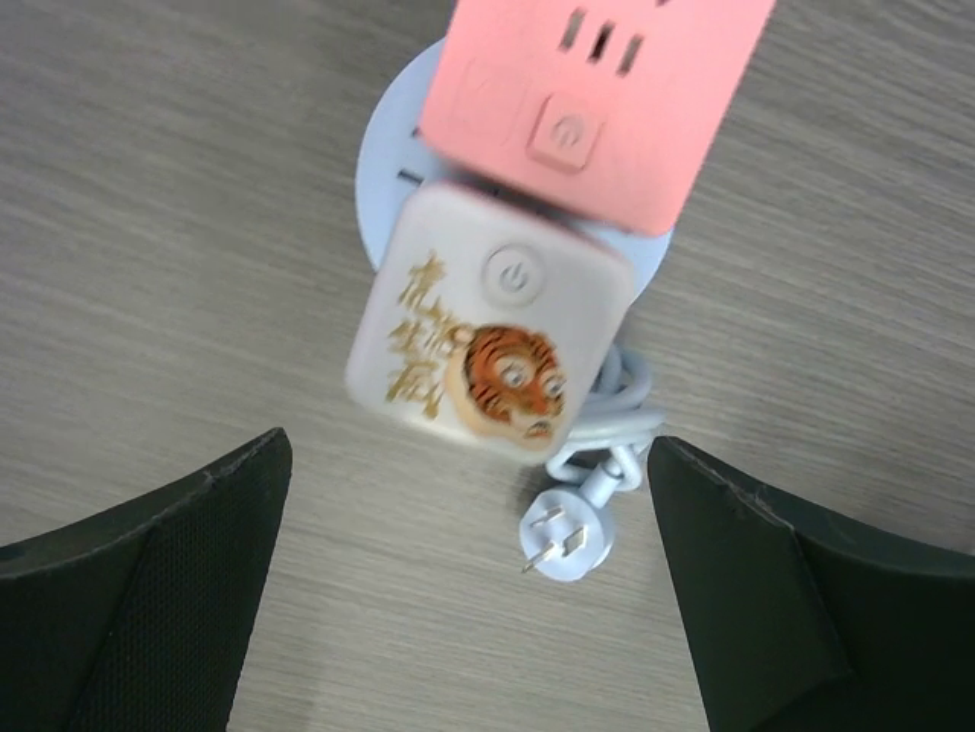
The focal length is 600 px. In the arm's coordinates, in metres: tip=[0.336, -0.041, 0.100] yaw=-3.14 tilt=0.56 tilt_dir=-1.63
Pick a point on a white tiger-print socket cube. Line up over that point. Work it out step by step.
White tiger-print socket cube: at (488, 334)
Going straight down, the gripper lands at: (475, 442)
Error right in the image ~ 0.002 m
Error up in the image ~ 0.029 m
Image right, in the arm's axes = (cos(yaw), sin(yaw)) = (cos(-3.14), sin(-3.14)) = (-1.000, -0.002)
Image up, in the arm's axes = (-sin(yaw), cos(yaw)) = (0.002, -1.000)
Move = error right * image right + error up * image up = 0.002 * (-1.000, -0.002) + 0.029 * (0.002, -1.000) = (-0.002, -0.029) m
Target = tip + move = (0.336, -0.041) + (-0.002, -0.029) = (0.334, -0.070) m
Distance to move = sqrt((-0.002)**2 + (-0.029)**2) = 0.029 m
Lined up before the move (within 0.02 m)? 0.029 >= 0.02, so no
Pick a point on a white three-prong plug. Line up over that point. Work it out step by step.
White three-prong plug: at (567, 534)
Going straight down, the gripper lands at: (475, 442)
Error right in the image ~ 0.038 m
Error up in the image ~ -0.070 m
Image right, in the arm's axes = (cos(yaw), sin(yaw)) = (cos(-3.14), sin(-3.14)) = (-1.000, -0.002)
Image up, in the arm's axes = (-sin(yaw), cos(yaw)) = (0.002, -1.000)
Move = error right * image right + error up * image up = 0.038 * (-1.000, -0.002) + (-0.070) * (0.002, -1.000) = (-0.038, 0.070) m
Target = tip + move = (0.336, -0.041) + (-0.038, 0.070) = (0.298, 0.029) m
Distance to move = sqrt((-0.038)**2 + 0.070**2) = 0.080 m
Lined up before the move (within 0.02 m)? 0.080 >= 0.02, so no
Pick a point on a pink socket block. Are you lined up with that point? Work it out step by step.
Pink socket block: at (594, 92)
Going straight down, the gripper lands at: (475, 442)
Error right in the image ~ 0.023 m
Error up in the image ~ 0.080 m
Image right, in the arm's axes = (cos(yaw), sin(yaw)) = (cos(-3.14), sin(-3.14)) = (-1.000, -0.002)
Image up, in the arm's axes = (-sin(yaw), cos(yaw)) = (0.002, -1.000)
Move = error right * image right + error up * image up = 0.023 * (-1.000, -0.002) + 0.080 * (0.002, -1.000) = (-0.023, -0.080) m
Target = tip + move = (0.336, -0.041) + (-0.023, -0.080) = (0.313, -0.121) m
Distance to move = sqrt((-0.023)**2 + (-0.080)**2) = 0.083 m
Lined up (within 0.02 m)? 0.083 >= 0.02, so no
